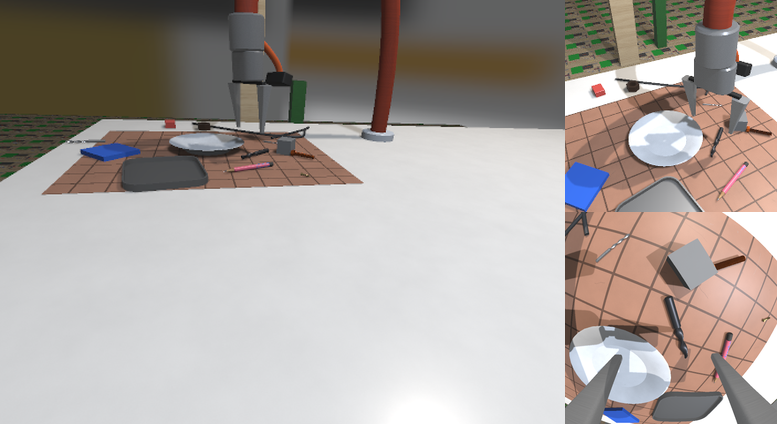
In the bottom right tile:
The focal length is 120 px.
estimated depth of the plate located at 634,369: 16.6 cm
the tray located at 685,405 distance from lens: 21.7 cm
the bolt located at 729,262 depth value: 12.0 cm
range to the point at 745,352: 18.3 cm
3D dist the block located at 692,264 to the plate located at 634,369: 15.9 cm
